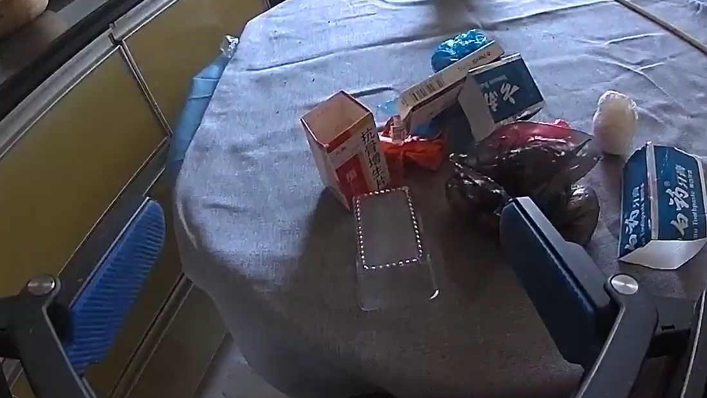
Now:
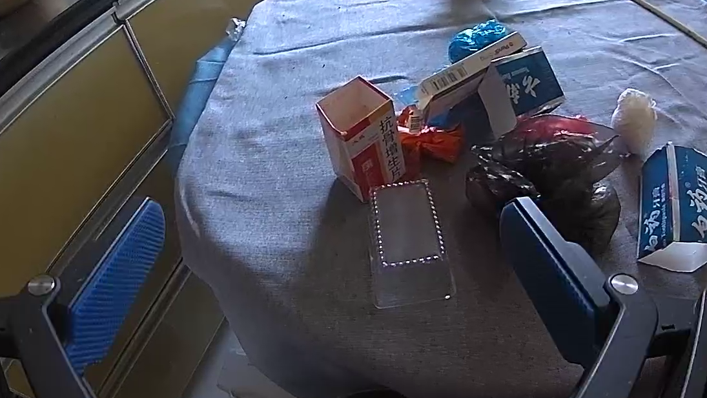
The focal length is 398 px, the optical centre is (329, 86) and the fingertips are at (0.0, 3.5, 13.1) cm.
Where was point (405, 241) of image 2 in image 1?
[386, 246]
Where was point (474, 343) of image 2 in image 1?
[456, 342]
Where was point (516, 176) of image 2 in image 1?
[487, 181]
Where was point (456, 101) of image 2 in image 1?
[438, 111]
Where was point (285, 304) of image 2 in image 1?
[278, 309]
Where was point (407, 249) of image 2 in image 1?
[389, 254]
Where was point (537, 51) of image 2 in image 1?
[515, 59]
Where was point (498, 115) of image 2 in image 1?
[479, 123]
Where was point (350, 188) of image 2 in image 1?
[338, 197]
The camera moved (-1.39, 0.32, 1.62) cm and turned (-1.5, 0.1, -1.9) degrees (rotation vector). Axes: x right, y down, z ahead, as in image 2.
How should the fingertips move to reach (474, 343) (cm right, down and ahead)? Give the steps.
In image 1: (456, 342)
Lens distortion: too large to triangulate
Estimated depth ≈ 19.4 cm
Right of the camera ≈ 8.9 cm
Down from the camera ≈ 15.7 cm
Offset = (right, down, depth) - fingertips = (8.9, 15.7, 19.4) - (0.0, 3.5, 13.1) = (8.9, 12.2, 6.3) cm
Between the fingers? no
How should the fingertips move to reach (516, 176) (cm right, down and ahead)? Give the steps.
In image 1: (487, 181)
Lens distortion: too large to triangulate
Estimated depth ≈ 21.2 cm
Right of the camera ≈ 11.0 cm
Down from the camera ≈ 5.3 cm
Offset = (right, down, depth) - fingertips = (11.0, 5.3, 21.2) - (0.0, 3.5, 13.1) = (11.0, 1.8, 8.1) cm
Between the fingers? no
